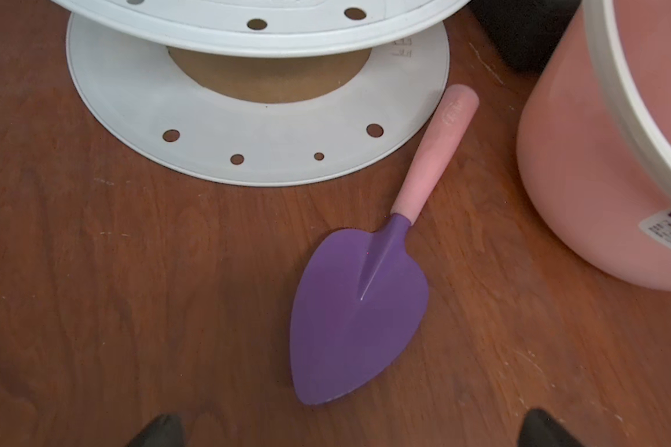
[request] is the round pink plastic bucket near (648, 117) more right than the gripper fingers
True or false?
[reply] true
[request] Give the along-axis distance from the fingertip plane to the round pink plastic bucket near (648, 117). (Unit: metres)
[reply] about 0.085m
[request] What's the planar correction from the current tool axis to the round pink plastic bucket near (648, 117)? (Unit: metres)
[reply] 0.113m to the right / 0.049m up
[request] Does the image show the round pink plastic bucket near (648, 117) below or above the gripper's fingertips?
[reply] above
